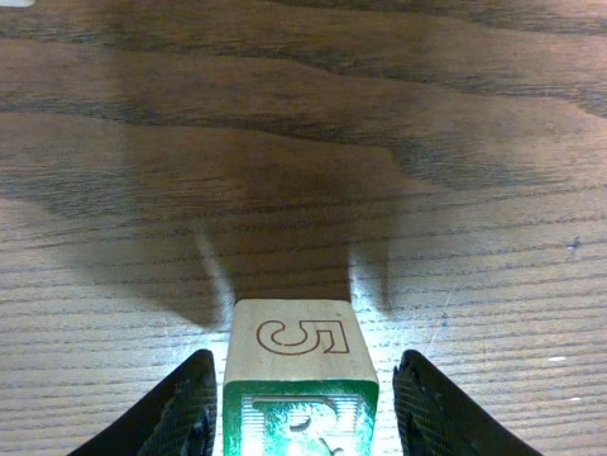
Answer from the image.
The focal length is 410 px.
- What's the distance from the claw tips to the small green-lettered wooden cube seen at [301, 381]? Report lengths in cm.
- 1.8 centimeters.
